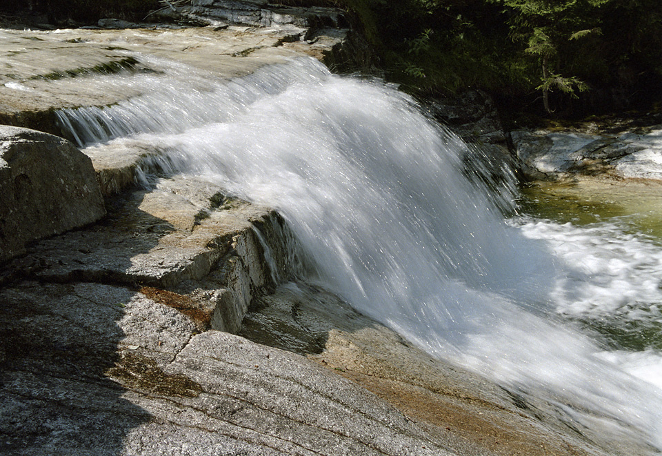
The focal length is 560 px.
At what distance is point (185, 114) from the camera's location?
5996 mm

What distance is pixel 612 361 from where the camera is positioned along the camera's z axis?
482 centimetres

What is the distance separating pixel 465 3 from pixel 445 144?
208 inches

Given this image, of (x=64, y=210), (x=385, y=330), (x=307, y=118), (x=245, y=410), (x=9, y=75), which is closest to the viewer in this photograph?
(x=245, y=410)

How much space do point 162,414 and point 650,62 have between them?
12.7 metres

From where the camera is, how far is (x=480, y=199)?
8367mm

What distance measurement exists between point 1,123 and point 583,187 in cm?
838

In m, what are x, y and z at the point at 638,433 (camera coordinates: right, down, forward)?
(2.03, 1.36, 3.72)

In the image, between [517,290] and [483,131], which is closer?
[517,290]

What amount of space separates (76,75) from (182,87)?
110cm

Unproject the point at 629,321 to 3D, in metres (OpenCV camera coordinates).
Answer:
(2.95, 0.92, 5.56)

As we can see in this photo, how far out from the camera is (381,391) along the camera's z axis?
2723 millimetres

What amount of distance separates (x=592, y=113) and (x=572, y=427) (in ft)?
31.5

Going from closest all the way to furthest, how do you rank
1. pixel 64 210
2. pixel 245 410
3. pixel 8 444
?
1. pixel 8 444
2. pixel 245 410
3. pixel 64 210

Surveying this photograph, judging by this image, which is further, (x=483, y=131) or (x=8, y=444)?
(x=483, y=131)

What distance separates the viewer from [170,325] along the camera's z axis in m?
2.57

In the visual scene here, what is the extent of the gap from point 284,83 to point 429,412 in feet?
20.2

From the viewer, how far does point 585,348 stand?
498 cm

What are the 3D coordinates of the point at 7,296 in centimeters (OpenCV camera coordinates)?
(-146, 31, 253)

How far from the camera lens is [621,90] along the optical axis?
11703mm

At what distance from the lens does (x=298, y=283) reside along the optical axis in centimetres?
430

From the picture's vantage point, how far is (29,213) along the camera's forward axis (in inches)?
117

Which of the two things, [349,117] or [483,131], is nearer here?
[349,117]
